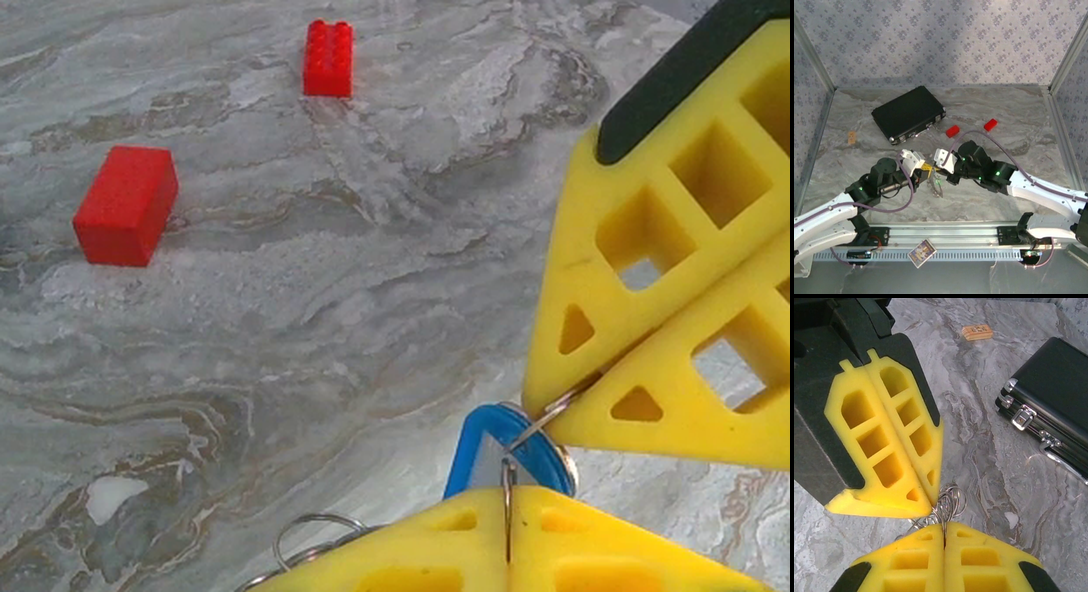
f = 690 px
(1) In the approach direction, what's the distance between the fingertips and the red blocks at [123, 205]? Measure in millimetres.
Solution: around 241 mm
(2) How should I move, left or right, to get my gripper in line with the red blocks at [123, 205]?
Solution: left
